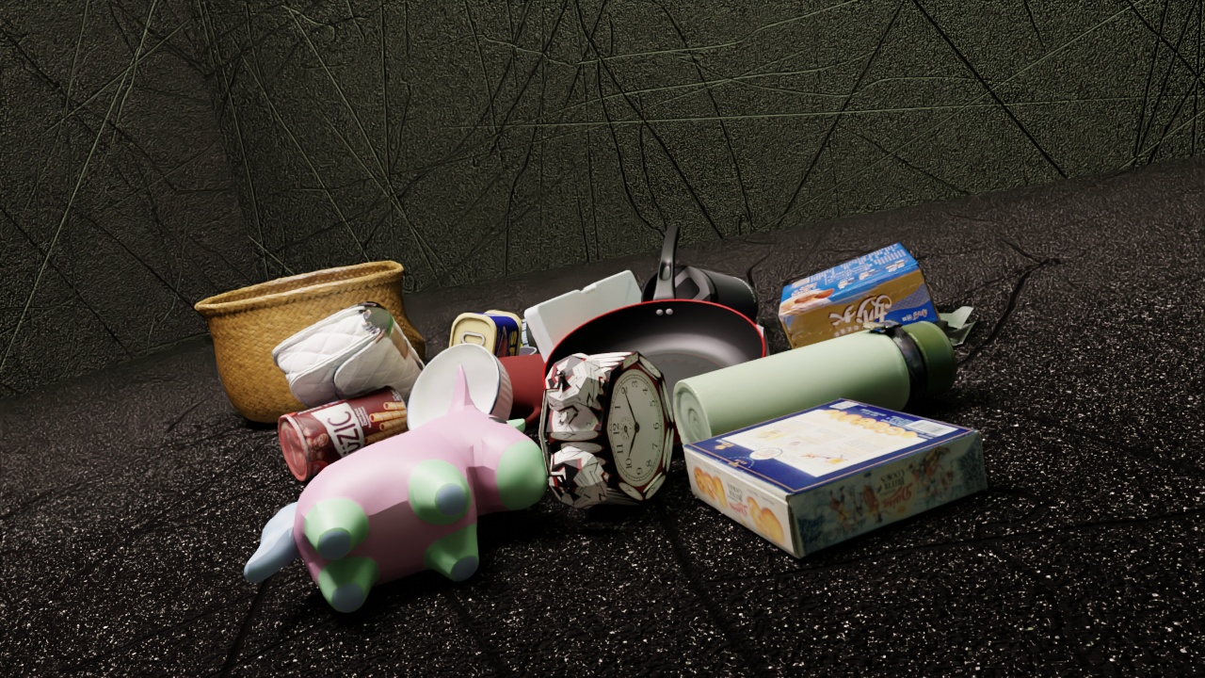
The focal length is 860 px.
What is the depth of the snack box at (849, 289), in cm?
100.7
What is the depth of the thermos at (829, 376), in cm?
70.9
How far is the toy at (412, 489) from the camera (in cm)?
62.3
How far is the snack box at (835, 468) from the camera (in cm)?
58.5
